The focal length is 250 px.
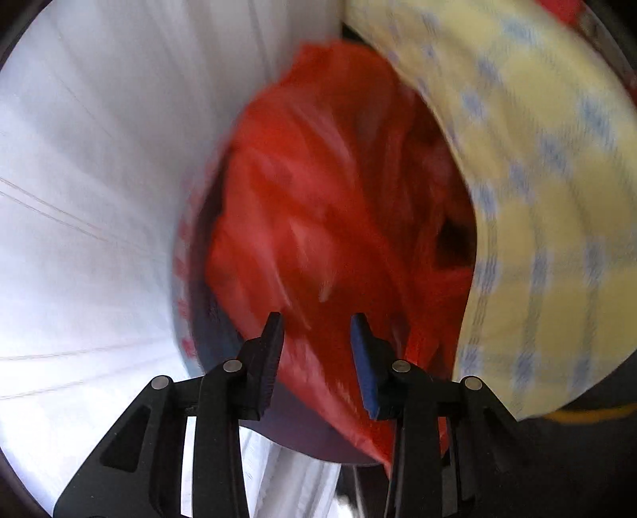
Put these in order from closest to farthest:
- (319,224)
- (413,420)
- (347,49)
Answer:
(413,420) < (319,224) < (347,49)

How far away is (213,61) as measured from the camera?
5.36 inches

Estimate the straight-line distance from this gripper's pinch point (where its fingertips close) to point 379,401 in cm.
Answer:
6.7

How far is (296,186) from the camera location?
5.20 inches

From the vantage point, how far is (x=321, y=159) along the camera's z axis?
0.422ft

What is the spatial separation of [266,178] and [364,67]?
118 mm

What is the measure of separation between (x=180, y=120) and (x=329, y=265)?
0.145 m

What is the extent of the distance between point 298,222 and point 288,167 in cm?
3.5

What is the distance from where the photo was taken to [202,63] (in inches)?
5.10

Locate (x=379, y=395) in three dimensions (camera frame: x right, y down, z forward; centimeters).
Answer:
(2.1, 4.6, 6.9)

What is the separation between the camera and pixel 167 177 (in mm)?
139

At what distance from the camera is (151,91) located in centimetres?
10.7

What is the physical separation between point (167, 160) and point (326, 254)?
0.125 meters

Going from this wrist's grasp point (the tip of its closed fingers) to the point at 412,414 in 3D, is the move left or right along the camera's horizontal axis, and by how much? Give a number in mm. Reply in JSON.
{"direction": "right", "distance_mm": 27}

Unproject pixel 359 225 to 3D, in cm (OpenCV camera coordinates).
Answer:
(2.2, -1.6, 12.6)

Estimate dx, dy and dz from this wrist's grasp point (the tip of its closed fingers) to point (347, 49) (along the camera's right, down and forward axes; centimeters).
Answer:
(2.6, -20.4, 1.7)

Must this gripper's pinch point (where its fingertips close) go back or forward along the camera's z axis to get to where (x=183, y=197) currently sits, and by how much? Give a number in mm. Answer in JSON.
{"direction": "forward", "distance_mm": 22}

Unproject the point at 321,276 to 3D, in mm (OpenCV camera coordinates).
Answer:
(2, 10, 123)

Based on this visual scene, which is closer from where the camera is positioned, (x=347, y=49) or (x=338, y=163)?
(x=338, y=163)

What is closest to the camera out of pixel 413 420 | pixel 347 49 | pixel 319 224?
pixel 413 420

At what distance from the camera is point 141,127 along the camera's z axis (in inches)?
4.46

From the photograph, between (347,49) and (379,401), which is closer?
(379,401)

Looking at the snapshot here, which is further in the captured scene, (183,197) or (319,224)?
(183,197)

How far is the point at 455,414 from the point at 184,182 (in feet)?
0.650

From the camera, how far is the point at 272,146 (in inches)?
5.38

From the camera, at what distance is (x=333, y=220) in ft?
0.412

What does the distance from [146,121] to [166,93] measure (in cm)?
2.5
